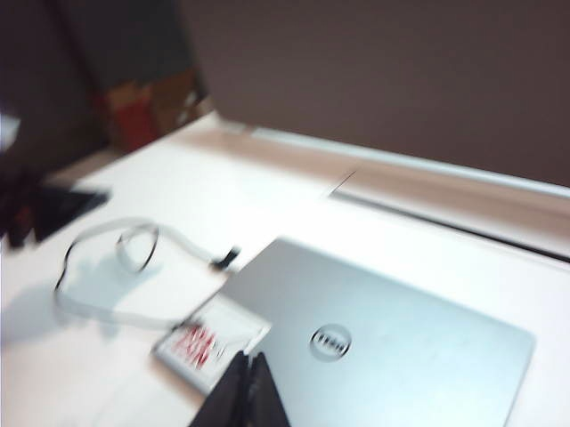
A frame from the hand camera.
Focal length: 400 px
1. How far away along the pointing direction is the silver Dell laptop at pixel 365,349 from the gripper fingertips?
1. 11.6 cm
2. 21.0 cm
2
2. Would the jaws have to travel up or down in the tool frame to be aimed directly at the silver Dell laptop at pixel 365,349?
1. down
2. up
1
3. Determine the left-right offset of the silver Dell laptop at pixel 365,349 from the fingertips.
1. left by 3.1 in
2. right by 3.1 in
2
